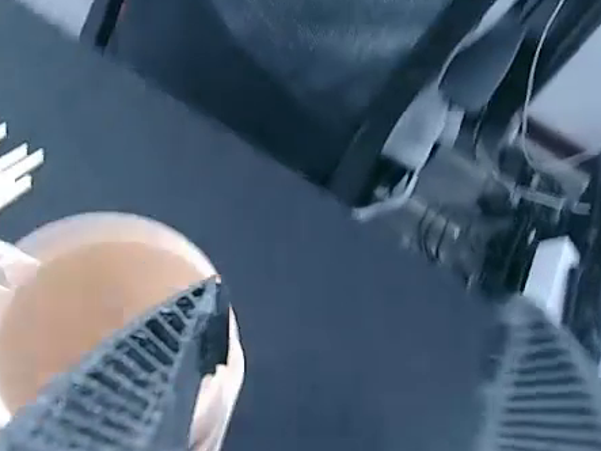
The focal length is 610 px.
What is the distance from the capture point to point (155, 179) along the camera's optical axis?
45.8 centimetres

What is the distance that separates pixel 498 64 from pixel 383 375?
0.434 meters

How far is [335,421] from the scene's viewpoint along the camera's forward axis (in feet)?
1.327

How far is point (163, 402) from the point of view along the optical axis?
0.305ft

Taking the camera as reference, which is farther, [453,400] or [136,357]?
[453,400]

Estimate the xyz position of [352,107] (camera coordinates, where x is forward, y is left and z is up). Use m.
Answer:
(0.677, -0.057, 0.130)

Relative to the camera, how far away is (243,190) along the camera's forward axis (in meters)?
0.477

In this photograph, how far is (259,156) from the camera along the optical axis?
1.640 feet

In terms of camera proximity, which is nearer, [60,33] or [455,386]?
[455,386]

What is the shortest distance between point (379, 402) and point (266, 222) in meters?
0.151

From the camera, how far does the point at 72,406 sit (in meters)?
0.090

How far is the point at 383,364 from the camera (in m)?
0.436

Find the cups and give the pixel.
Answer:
(86, 306)

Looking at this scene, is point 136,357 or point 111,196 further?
point 111,196

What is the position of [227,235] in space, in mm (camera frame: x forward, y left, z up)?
(451, 54, -8)

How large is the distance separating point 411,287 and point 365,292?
1.56 inches

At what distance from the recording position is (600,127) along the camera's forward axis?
1528 mm

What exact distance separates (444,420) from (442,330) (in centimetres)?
6.5
